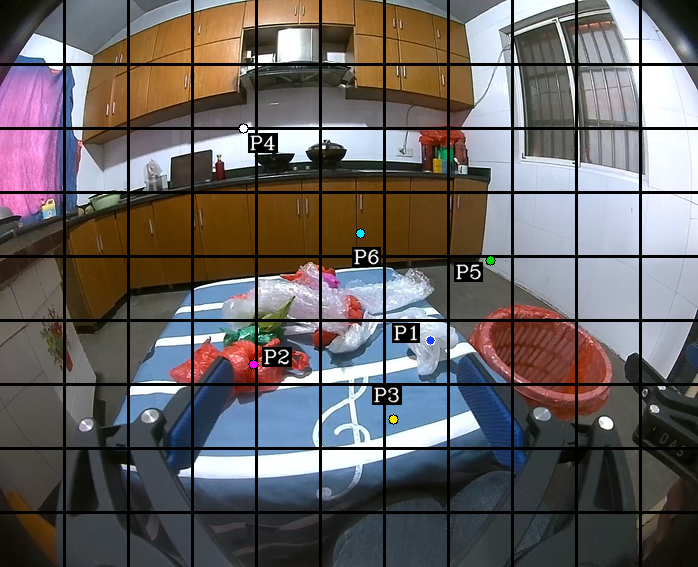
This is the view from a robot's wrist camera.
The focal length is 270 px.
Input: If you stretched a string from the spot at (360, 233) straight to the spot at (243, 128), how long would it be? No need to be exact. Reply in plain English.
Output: roughly 54 in
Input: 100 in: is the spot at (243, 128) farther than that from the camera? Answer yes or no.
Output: No
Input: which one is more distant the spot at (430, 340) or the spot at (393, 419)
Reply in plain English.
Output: Probably the spot at (430, 340).
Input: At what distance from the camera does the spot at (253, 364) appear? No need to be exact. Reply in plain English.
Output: Close to 12 in.
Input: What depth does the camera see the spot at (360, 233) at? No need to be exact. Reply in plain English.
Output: Estimated at 75 in.
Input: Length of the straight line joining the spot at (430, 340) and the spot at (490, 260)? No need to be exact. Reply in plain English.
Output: Roughly 82 in in a straight line.
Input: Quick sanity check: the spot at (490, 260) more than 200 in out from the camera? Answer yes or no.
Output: No
